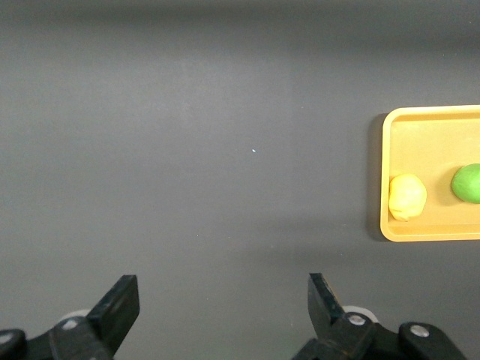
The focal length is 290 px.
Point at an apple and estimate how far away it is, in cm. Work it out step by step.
Location: (467, 183)
Edge pixels: (465, 166), (465, 201)
Apparent size = 201 - 166 = 35 px
Physical size ≈ 6.9 cm
Depth = focal length * physical size / apparent size = 290 * 6.9 / 35 = 57.2 cm
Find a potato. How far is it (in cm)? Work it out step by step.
Location: (407, 197)
Edge pixels: (408, 173), (408, 220)
Apparent size = 220 - 173 = 47 px
Physical size ≈ 8.9 cm
Depth = focal length * physical size / apparent size = 290 * 8.9 / 47 = 54.9 cm
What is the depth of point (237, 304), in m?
0.64
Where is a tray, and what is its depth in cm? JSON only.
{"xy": [420, 131], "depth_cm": 57.9}
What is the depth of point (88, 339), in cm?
9.3
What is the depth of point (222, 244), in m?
0.62
